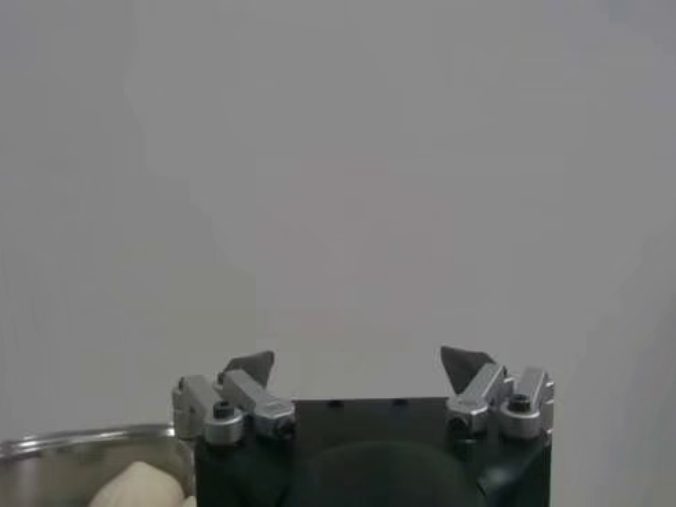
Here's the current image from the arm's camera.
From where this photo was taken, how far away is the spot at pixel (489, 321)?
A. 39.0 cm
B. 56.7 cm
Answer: B
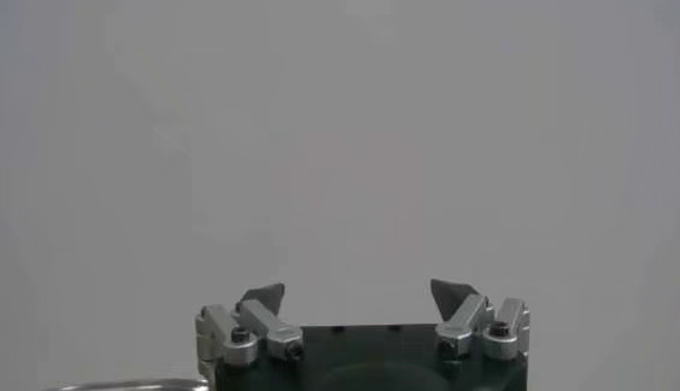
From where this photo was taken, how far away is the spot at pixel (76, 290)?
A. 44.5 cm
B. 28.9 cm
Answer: A
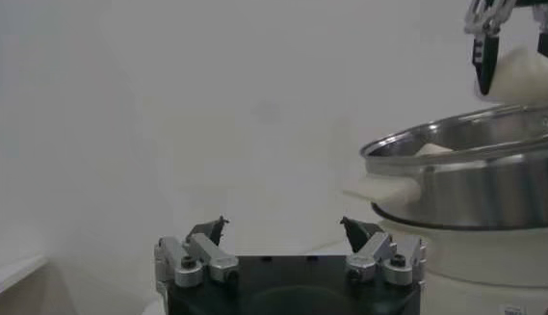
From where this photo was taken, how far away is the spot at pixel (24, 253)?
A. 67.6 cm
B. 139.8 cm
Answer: A
